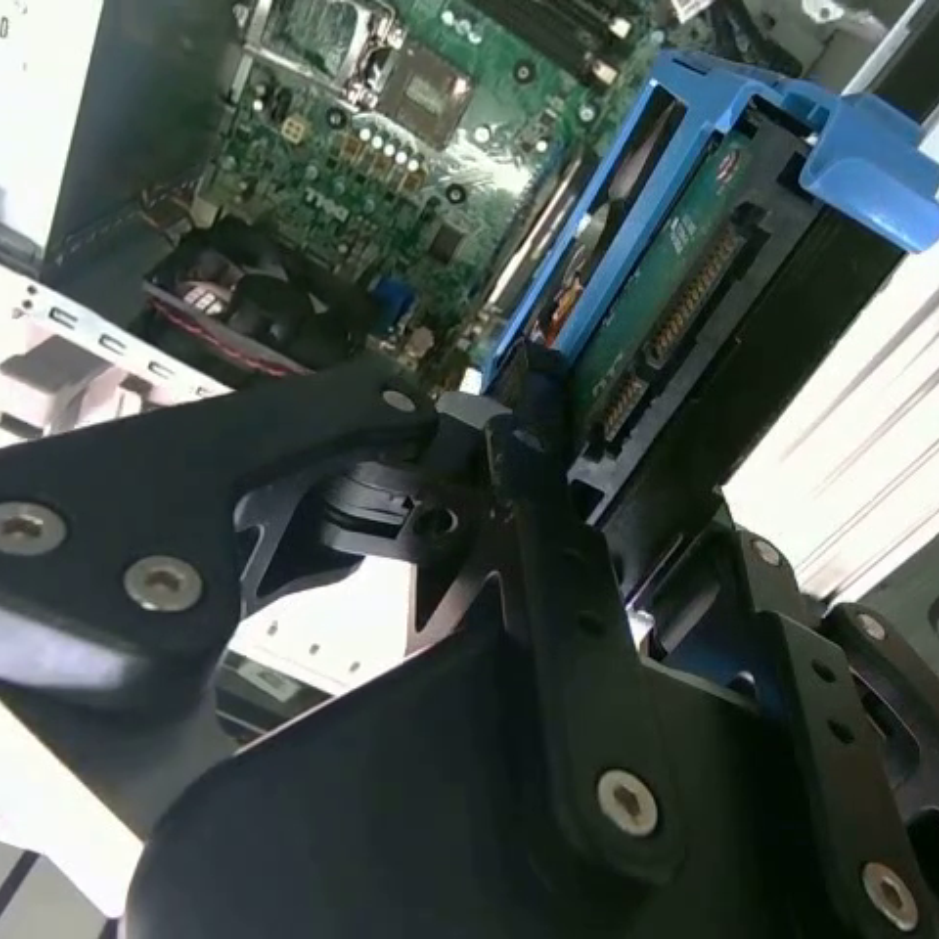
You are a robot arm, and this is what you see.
1. Let's figure out how wide the processor chip seen at <427, 96> is.
A: 2.8 cm
B: 4.1 cm
B
2. Looking at this photo, what's the depth of the processor chip seen at <427, 96>?
A: 20.7 cm
B: 40.8 cm
B
